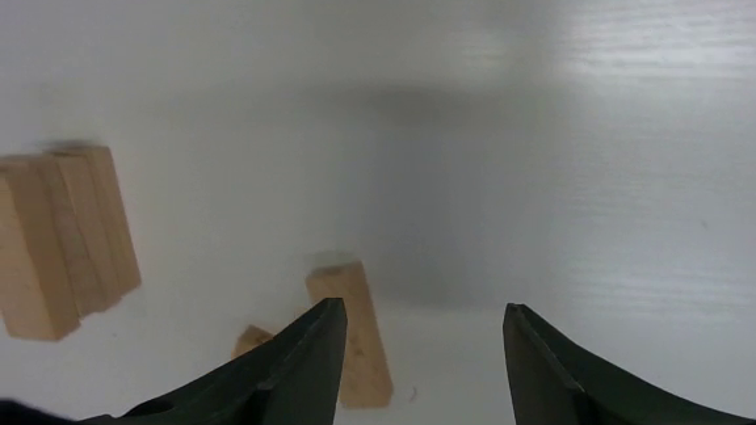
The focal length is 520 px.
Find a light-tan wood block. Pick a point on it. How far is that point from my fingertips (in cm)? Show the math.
Where the fingertips would meet: at (419, 316), depth ≈ 14.9 cm
Light-tan wood block: at (74, 168), depth ≈ 23.0 cm
Ahead = object depth − fingertip depth = 23.0 − 14.9 = 8.1 cm
Right of the fingertips ≈ -15.7 cm
Down from the fingertips ≈ -5.4 cm
Distance = √(ahead² + right² + down²) = √(8.1² + (-15.7)² + (-5.4)²) = 18.5 cm
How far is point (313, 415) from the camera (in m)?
0.107
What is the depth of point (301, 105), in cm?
22.3
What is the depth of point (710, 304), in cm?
22.6
